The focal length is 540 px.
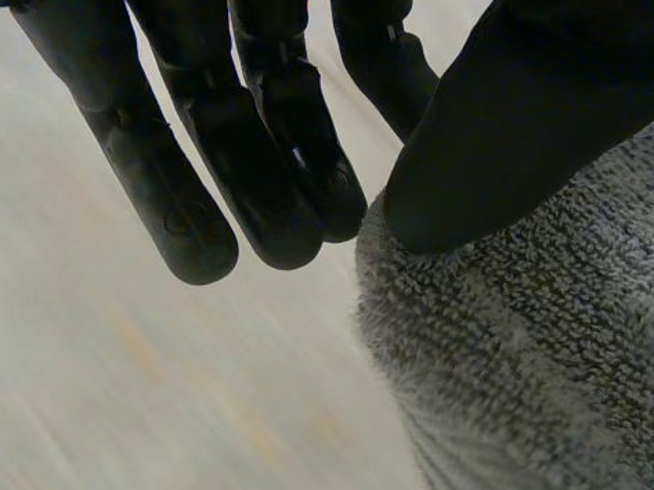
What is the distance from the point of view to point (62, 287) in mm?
461

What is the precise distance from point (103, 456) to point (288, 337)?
172 mm

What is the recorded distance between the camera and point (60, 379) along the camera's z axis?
0.44 metres

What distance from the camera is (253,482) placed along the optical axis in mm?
406

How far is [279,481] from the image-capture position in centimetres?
40.5

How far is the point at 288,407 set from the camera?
0.42m

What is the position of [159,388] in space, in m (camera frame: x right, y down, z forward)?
(-0.133, 0.115, 0.432)

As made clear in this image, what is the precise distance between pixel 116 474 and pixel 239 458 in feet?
0.32

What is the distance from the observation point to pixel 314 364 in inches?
16.84

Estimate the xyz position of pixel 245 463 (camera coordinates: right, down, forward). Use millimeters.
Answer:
(-63, 168, 411)

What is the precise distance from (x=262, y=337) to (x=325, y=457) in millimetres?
106

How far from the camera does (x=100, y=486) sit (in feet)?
1.36

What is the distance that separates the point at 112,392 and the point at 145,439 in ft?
0.15

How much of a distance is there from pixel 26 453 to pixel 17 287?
136 mm

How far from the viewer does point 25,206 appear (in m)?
0.48

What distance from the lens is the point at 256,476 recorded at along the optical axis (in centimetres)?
40.7

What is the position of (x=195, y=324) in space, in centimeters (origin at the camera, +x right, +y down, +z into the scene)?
(-10.7, 6.5, 44.4)
